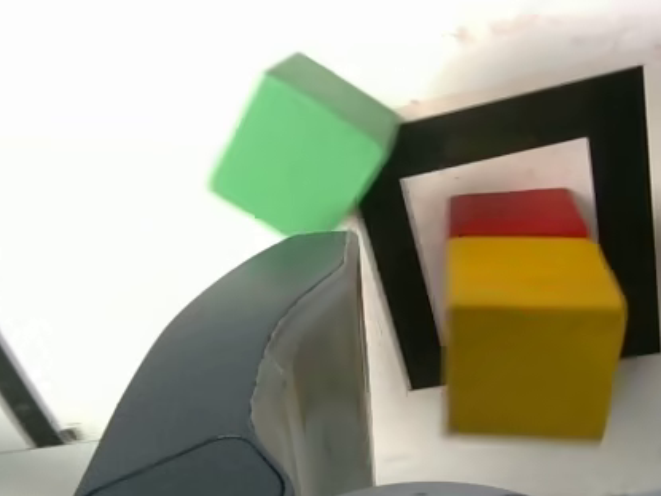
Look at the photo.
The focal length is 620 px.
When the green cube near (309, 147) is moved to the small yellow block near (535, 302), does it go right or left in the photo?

right

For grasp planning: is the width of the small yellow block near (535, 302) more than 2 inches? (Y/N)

N

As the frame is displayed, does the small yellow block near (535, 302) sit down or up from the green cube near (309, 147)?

down

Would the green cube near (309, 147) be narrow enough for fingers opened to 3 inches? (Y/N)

Y

